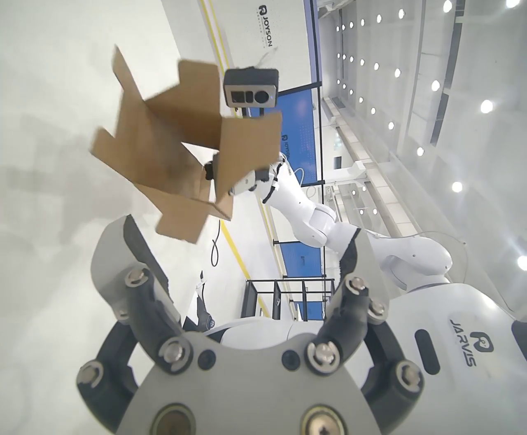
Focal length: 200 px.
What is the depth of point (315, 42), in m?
2.229
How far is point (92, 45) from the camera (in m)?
0.245
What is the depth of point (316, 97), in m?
2.621
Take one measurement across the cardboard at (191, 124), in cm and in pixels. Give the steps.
True size ≈ 13.3 cm
Opposite edges: (165, 234), (206, 63)
Size in pixels = sqrt((206 - 165)^2 + (234 - 63)^2) = 176 px
